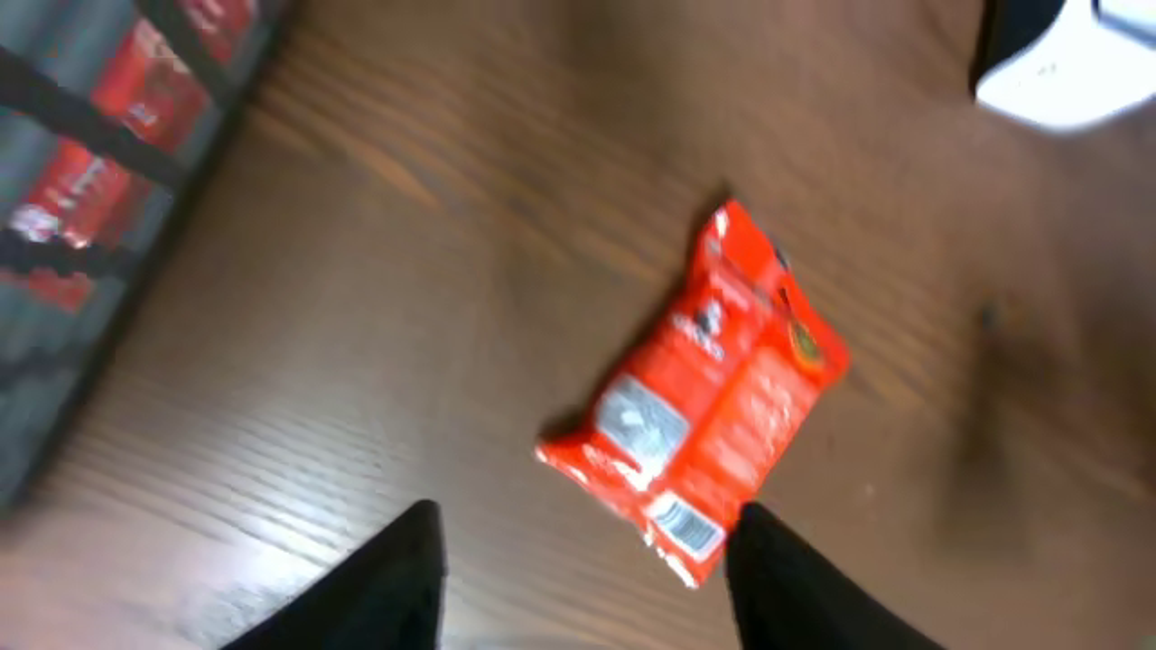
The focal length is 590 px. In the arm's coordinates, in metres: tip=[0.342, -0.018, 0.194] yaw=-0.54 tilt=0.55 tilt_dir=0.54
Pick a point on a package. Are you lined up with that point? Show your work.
Package: at (78, 208)
Going straight down, the gripper lands at: (465, 401)
Error right in the image ≈ -0.115 m
Error up in the image ≈ 0.066 m
Image right, in the arm's axes = (cos(yaw), sin(yaw)) = (cos(-0.54), sin(-0.54)) = (0.858, -0.514)
Image up, in the arm's axes = (-sin(yaw), cos(yaw)) = (0.514, 0.858)
Move = error right × image right + error up × image up = -0.115 × (0.858, -0.514) + 0.066 × (0.514, 0.858) = (-0.065, 0.116) m
Goal = tip + move = (0.342, -0.018) + (-0.065, 0.116) = (0.277, 0.098) m
Length of the move = √((-0.065)² + 0.116²) = 0.133 m
Lined up (within 0.02 m)? 0.133 ≥ 0.02, so no
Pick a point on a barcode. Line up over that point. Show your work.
Barcode: at (696, 533)
Going straight down, the gripper lands at: (465, 401)
Error right in the image ≈ 0.112 m
Error up in the image ≈ -0.066 m
Image right, in the arm's axes = (cos(yaw), sin(yaw)) = (cos(-0.54), sin(-0.54)) = (0.858, -0.514)
Image up, in the arm's axes = (-sin(yaw), cos(yaw)) = (0.514, 0.858)
Move = error right × image right + error up × image up = 0.112 × (0.858, -0.514) + (-0.066) × (0.514, 0.858) = (0.062, -0.114) m
Goal = tip + move = (0.342, -0.018) + (0.062, -0.114) = (0.404, -0.132) m
Length of the move = √(0.062² + (-0.114)²) = 0.130 m
Lined up before the move (within 0.02 m)? 0.130 ≥ 0.02, so no
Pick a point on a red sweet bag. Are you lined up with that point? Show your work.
Red sweet bag: at (705, 403)
Going straight down, the gripper lands at: (465, 401)
Error right in the image ≈ 0.112 m
Error up in the image ≈ 0.000 m
Image right, in the arm's axes = (cos(yaw), sin(yaw)) = (cos(-0.54), sin(-0.54)) = (0.858, -0.514)
Image up, in the arm's axes = (-sin(yaw), cos(yaw)) = (0.514, 0.858)
Move = error right × image right + error up × image up = 0.112 × (0.858, -0.514) + 0.000 × (0.514, 0.858) = (0.096, -0.058) m
Goal = tip + move = (0.342, -0.018) + (0.096, -0.058) = (0.438, -0.076) m
Length of the move = √(0.096² + (-0.058)²) = 0.112 m
Lined up (within 0.02 m)? 0.112 ≥ 0.02, so no
